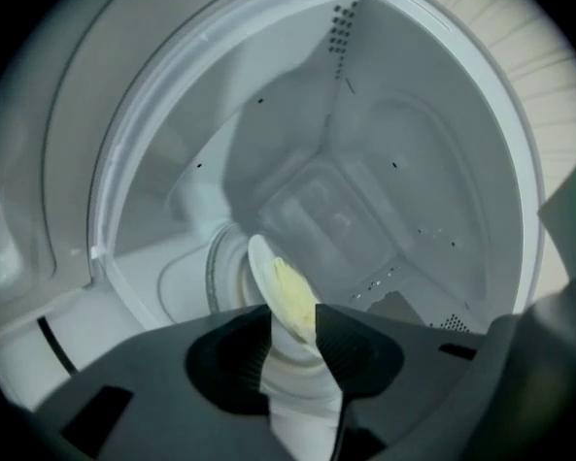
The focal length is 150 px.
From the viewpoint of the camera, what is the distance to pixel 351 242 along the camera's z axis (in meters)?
0.28

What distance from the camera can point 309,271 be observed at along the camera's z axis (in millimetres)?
307

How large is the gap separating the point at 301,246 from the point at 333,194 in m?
0.12

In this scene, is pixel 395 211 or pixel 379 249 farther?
pixel 379 249

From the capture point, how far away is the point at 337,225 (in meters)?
0.28

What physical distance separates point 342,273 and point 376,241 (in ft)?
0.33

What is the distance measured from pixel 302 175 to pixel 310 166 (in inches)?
0.84

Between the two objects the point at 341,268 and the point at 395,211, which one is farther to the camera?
the point at 341,268

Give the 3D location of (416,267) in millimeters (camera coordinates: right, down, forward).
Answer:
(247, 71, 222)

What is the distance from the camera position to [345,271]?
301mm

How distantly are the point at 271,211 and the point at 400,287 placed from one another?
0.29m

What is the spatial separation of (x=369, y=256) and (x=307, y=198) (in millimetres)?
183

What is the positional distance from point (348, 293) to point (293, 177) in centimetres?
28.0

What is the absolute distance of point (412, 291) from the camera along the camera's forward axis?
196mm

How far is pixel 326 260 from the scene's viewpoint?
30.0cm

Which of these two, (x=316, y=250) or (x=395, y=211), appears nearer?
(x=395, y=211)

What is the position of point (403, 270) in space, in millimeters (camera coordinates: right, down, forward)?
(233, 80, 242)

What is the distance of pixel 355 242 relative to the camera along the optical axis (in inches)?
11.19

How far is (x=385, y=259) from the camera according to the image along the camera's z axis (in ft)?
0.93

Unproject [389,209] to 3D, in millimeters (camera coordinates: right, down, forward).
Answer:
(163, -35, 204)

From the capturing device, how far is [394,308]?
0.20 m
